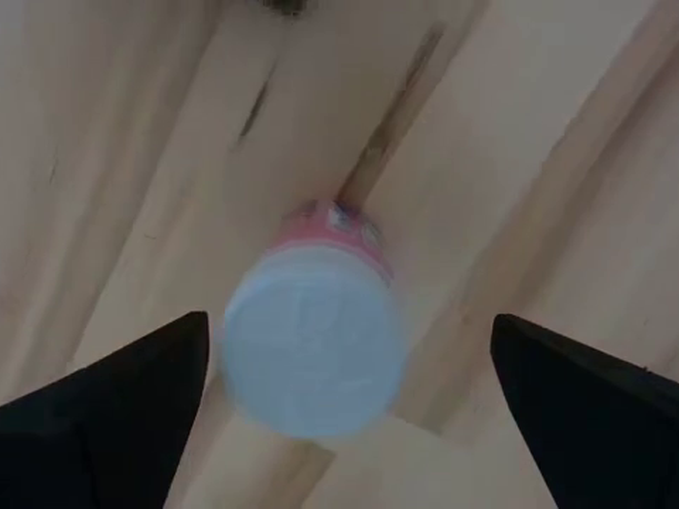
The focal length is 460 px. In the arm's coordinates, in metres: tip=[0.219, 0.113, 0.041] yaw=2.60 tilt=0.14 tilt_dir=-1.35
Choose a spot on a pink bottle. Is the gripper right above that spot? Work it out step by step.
Pink bottle: at (318, 335)
Spot straight below the gripper: (360, 339)
Gap right in the picture ≈ -0.008 m
Gap up in the picture ≈ 0.011 m
Picture right, in the arm's axes = (cos(yaw), sin(yaw)) = (cos(2.60), sin(2.60)) = (-0.857, 0.516)
Picture up, in the arm's axes = (-sin(yaw), cos(yaw)) = (-0.516, -0.857)
Move = gap right × picture right + gap up × picture up = -0.008 × (-0.857, 0.516) + 0.011 × (-0.516, -0.857) = (0.001, -0.014) m
Target = tip + move = (0.219, 0.113) + (0.001, -0.014) = (0.220, 0.099) m
Length of the move = √(0.001² + (-0.014)²) = 0.014 m
Lined up (within 0.02 m)? 0.014 < 0.02, so yes
